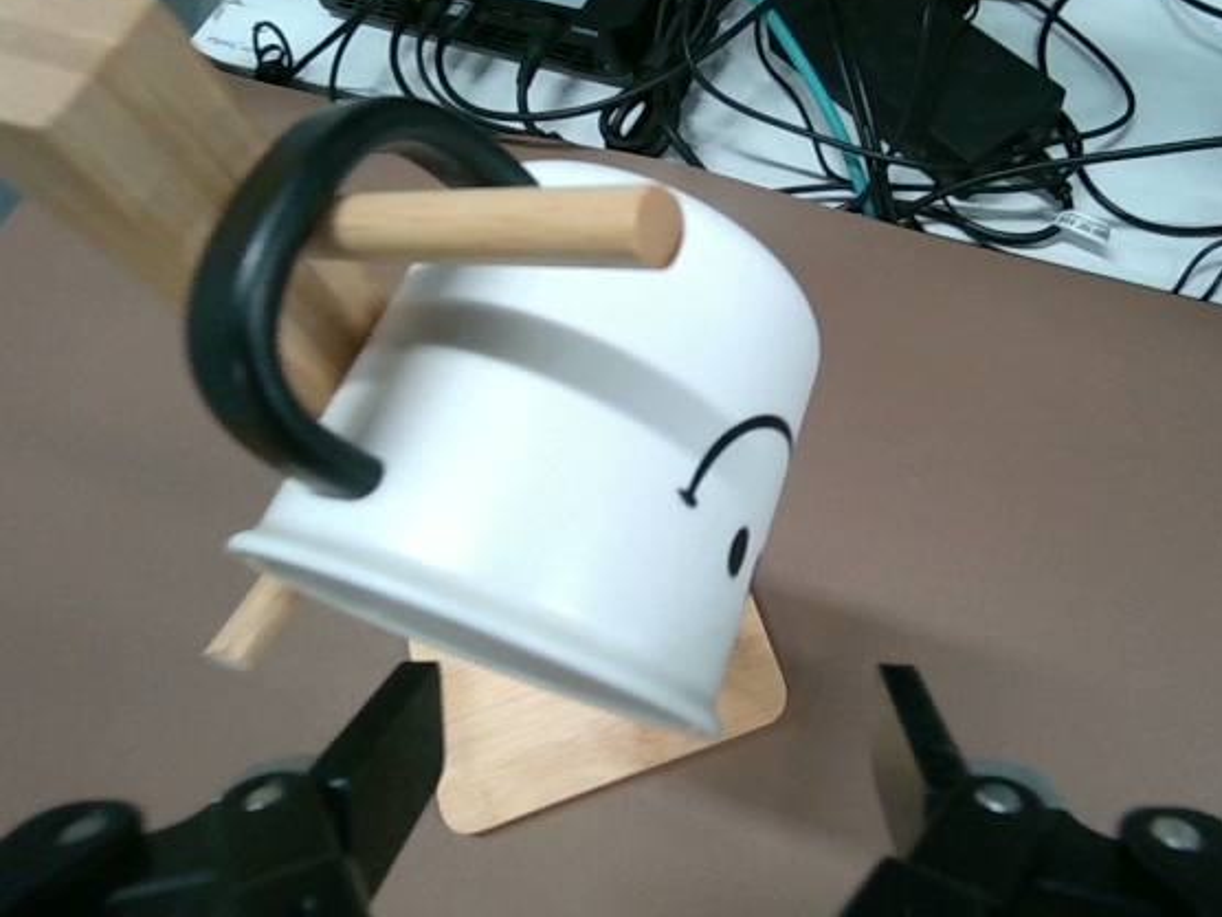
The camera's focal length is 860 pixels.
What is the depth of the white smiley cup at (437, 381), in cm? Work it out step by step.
Actual size ≈ 10.1 cm
Edge pixels: (191, 300), (780, 494)
Size in pixels = √((780 − 191)² + (494 − 300)²) = 620 px
Depth = focal length × actual size ÷ size in pixels = 860 × 10.1 ÷ 620 = 14.0 cm
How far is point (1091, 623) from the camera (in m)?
0.393
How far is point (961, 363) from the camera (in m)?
0.454
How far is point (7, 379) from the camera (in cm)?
49.9
